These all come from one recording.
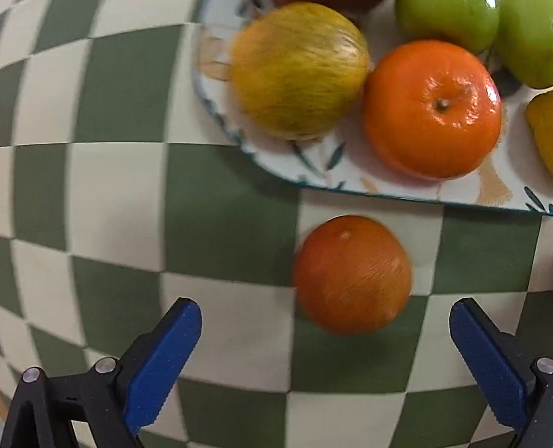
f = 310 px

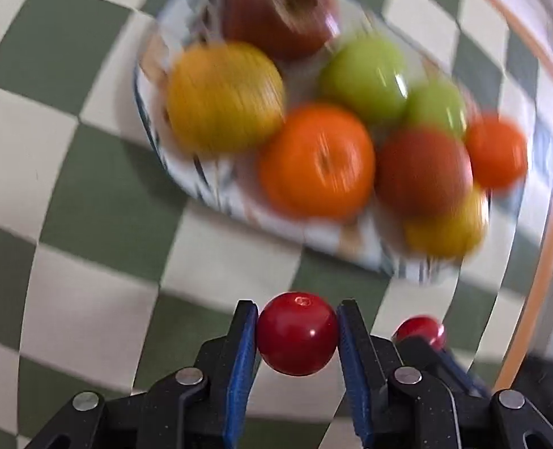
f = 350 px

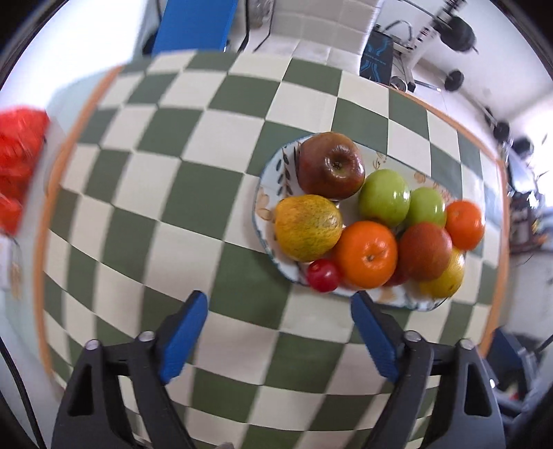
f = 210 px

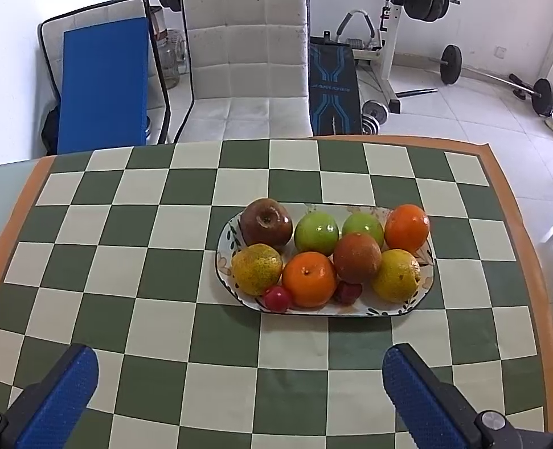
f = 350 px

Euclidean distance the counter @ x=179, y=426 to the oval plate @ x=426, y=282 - 33 centimetres
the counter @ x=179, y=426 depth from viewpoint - 32 centimetres
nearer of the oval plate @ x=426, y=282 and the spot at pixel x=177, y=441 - the spot at pixel x=177, y=441
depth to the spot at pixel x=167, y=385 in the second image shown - 7 centimetres
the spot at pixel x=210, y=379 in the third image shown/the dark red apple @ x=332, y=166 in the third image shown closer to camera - the dark red apple @ x=332, y=166 in the third image shown
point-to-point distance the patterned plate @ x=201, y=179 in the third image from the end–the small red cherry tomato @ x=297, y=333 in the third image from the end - 11 centimetres
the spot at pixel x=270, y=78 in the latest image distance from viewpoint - 110 centimetres
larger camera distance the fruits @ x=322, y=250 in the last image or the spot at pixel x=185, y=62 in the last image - the spot at pixel x=185, y=62 in the last image
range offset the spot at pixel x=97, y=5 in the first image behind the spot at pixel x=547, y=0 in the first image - 8 centimetres
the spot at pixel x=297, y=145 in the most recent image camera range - 57 centimetres
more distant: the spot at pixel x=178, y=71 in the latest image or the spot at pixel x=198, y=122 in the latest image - the spot at pixel x=178, y=71 in the latest image
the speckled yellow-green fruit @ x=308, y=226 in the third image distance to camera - 16 centimetres
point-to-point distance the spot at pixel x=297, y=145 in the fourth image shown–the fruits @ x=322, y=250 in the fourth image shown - 23 centimetres
